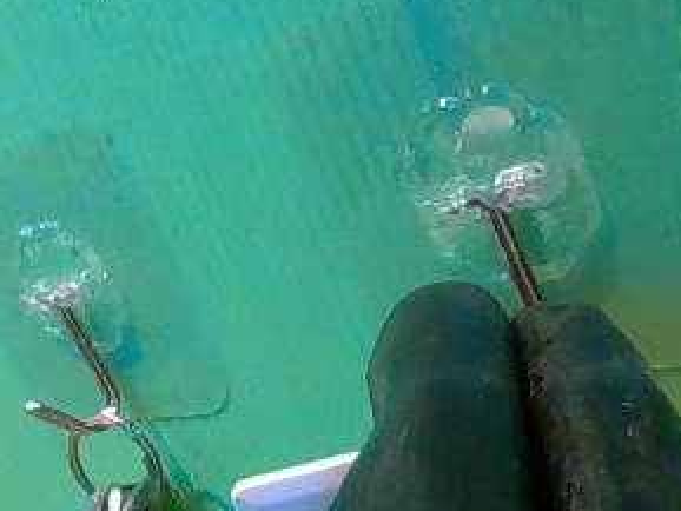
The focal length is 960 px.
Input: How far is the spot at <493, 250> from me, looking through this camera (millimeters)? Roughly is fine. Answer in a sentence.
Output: It's about 123 mm away.
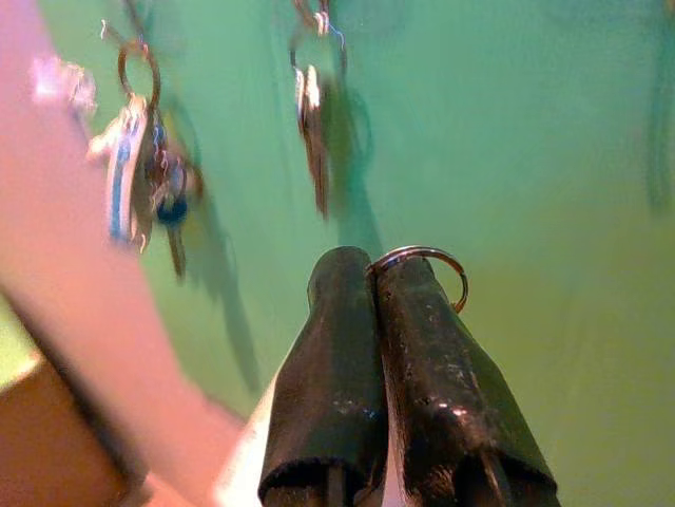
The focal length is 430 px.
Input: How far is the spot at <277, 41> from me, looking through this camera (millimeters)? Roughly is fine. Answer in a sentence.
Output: It's about 156 mm away.
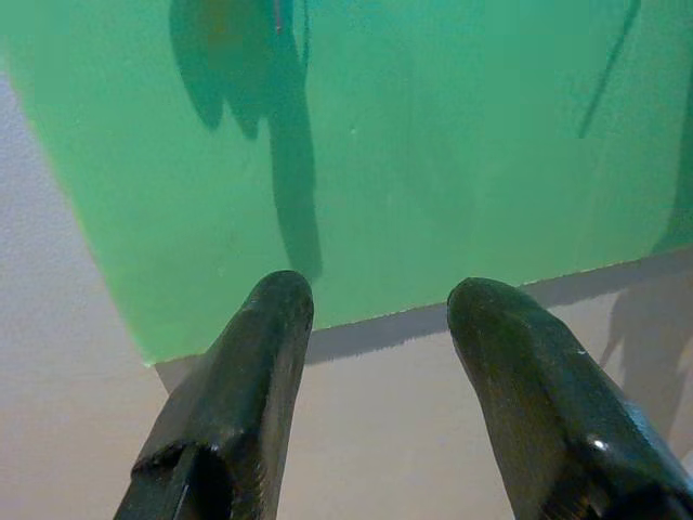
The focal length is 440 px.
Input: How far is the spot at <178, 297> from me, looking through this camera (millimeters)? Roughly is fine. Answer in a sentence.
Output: It's about 258 mm away.
